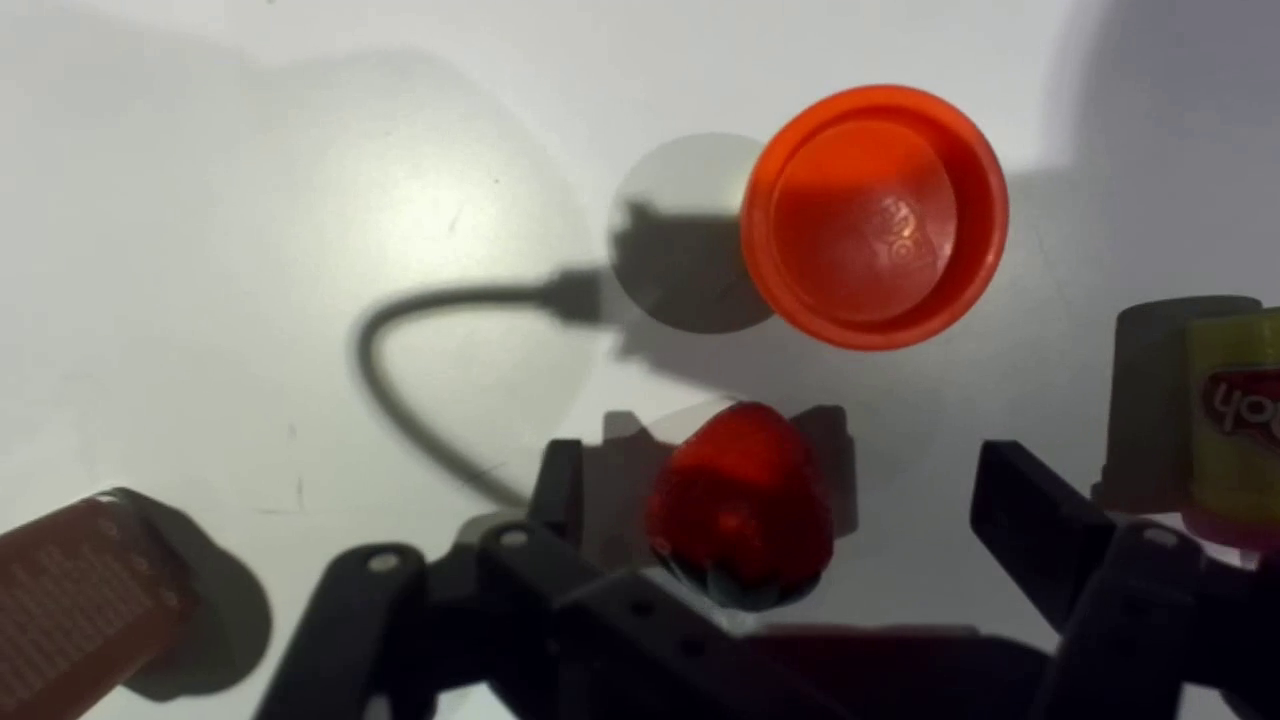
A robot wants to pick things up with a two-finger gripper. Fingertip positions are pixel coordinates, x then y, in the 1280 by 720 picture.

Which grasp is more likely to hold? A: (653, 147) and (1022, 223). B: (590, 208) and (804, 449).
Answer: A

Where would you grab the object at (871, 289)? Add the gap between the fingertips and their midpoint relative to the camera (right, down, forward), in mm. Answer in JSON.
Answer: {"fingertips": [[813, 69], [848, 381]], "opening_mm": 72, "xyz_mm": [44, -31, 170]}

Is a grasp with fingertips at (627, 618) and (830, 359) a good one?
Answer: No

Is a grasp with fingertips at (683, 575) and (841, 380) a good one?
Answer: No

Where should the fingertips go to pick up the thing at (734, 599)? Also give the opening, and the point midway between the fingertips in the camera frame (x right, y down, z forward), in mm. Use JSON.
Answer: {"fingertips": [[609, 545], [847, 431]], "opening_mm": 69, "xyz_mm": [22, 33, 193]}

